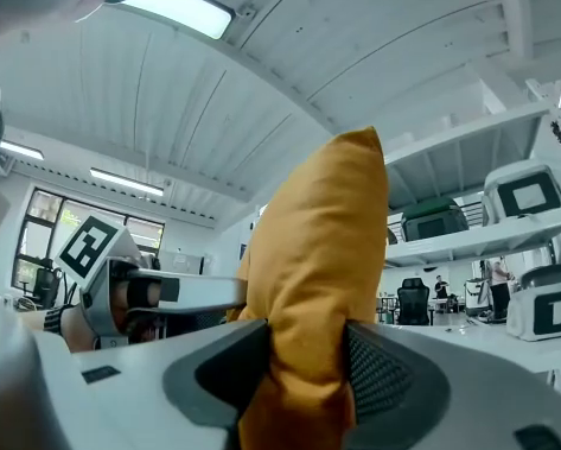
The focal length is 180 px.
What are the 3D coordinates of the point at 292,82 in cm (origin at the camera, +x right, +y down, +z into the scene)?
(7.2, -134.8, 147.3)

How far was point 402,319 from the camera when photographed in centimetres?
215.8

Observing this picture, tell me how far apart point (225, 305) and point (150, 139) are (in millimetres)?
2856

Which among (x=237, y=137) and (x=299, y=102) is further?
(x=237, y=137)

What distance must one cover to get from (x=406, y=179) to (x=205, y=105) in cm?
204.9

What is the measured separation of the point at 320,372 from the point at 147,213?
500.2cm

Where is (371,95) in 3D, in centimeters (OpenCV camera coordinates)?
(86.7, -132.2, 145.7)

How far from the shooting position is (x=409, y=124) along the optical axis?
4.365 feet

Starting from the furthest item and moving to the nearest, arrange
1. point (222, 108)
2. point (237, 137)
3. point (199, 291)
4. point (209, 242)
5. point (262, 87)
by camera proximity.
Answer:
point (209, 242), point (237, 137), point (222, 108), point (262, 87), point (199, 291)

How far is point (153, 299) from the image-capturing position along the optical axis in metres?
0.123

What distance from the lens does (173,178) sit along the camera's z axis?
2.672 metres

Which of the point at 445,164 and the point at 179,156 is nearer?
the point at 445,164

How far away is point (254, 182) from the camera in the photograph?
315.3 cm

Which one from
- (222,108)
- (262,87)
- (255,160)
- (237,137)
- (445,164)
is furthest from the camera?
(255,160)

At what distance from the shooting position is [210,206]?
13.639 feet

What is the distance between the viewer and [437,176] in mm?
781

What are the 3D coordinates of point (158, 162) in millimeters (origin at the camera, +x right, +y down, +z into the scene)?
(-1879, -959, 2497)

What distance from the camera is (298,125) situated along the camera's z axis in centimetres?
194.9

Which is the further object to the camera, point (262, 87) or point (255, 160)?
point (255, 160)

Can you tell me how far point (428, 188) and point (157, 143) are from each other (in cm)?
311.8

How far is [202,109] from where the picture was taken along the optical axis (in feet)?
5.912

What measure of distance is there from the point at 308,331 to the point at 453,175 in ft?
3.999
